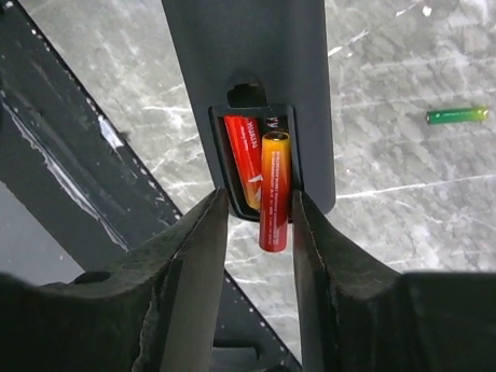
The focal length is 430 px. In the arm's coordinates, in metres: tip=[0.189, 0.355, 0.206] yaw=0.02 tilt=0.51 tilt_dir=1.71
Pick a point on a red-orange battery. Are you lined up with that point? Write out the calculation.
Red-orange battery: pixel (242, 128)
Where the gripper would land: (257, 197)
Offset right in the picture ≈ -0.003 m
Offset up in the picture ≈ 0.027 m
Picture right, in the arm's axes = (cos(yaw), sin(yaw)) = (cos(0.02), sin(0.02)) = (1.000, 0.020)
Picture up, in the arm's axes = (-sin(yaw), cos(yaw)) = (-0.020, 1.000)
Move = offset right × picture right + offset up × picture up = -0.003 × (1.000, 0.020) + 0.027 × (-0.020, 1.000) = (-0.004, 0.027) m
New position = tip + move = (0.189, 0.355) + (-0.004, 0.027) = (0.185, 0.382) m
Distance to move = √((-0.004)² + 0.027²) = 0.027 m
Lined up (within 0.02 m)? 0.027 ≥ 0.02, so no
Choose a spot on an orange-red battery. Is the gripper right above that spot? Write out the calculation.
Orange-red battery: pixel (276, 164)
Where the gripper would land: (257, 197)
Offset right in the picture ≈ 0.007 m
Offset up in the picture ≈ 0.015 m
Picture right, in the arm's axes = (cos(yaw), sin(yaw)) = (cos(0.02), sin(0.02)) = (1.000, 0.020)
Picture up, in the arm's axes = (-sin(yaw), cos(yaw)) = (-0.020, 1.000)
Move = offset right × picture right + offset up × picture up = 0.007 × (1.000, 0.020) + 0.015 × (-0.020, 1.000) = (0.007, 0.015) m
New position = tip + move = (0.189, 0.355) + (0.007, 0.015) = (0.196, 0.370) m
Distance to move = √(0.007² + 0.015²) = 0.017 m
Lined up (within 0.02 m)? 0.017 < 0.02, so yes
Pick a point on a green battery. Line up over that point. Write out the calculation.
Green battery: pixel (474, 114)
Where the gripper would land: (257, 197)
Offset right in the picture ≈ 0.145 m
Offset up in the picture ≈ -0.023 m, after correcting for the viewing angle (in raw pixels, the point is above the landing spot)
Picture right, in the arm's axes = (cos(yaw), sin(yaw)) = (cos(0.02), sin(0.02)) = (1.000, 0.020)
Picture up, in the arm's axes = (-sin(yaw), cos(yaw)) = (-0.020, 1.000)
Move = offset right × picture right + offset up × picture up = 0.145 × (1.000, 0.020) + (-0.023) × (-0.020, 1.000) = (0.145, -0.020) m
New position = tip + move = (0.189, 0.355) + (0.145, -0.020) = (0.334, 0.335) m
Distance to move = √(0.145² + (-0.020)²) = 0.146 m
Lined up before moving (within 0.02 m)? 0.146 ≥ 0.02, so no
